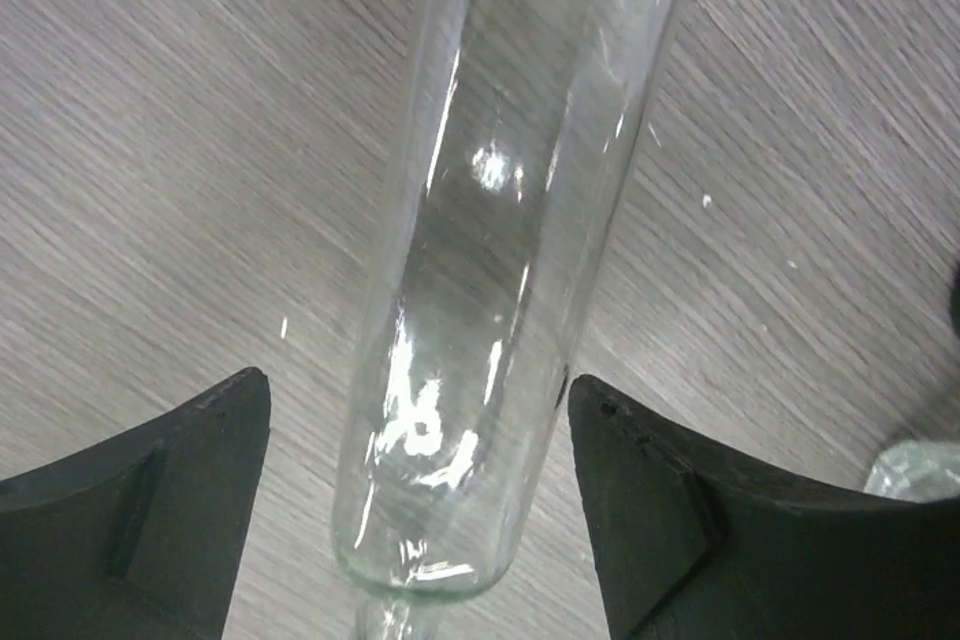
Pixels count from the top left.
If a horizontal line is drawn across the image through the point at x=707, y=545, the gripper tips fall above it.
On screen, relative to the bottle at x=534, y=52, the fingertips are lower.
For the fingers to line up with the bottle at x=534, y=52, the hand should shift 0.032 m to the right.
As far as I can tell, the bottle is 0.160 m from the camera.
